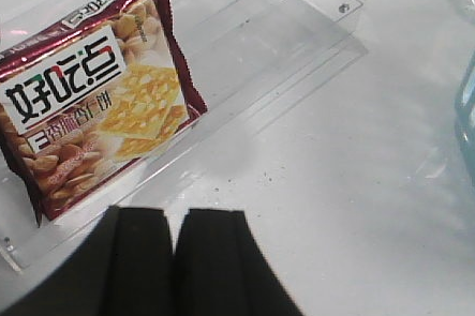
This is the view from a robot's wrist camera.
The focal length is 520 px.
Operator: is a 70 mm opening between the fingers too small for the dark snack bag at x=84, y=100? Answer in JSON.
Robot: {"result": true}
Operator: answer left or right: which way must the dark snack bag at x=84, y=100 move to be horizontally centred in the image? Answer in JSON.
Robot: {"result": "right"}
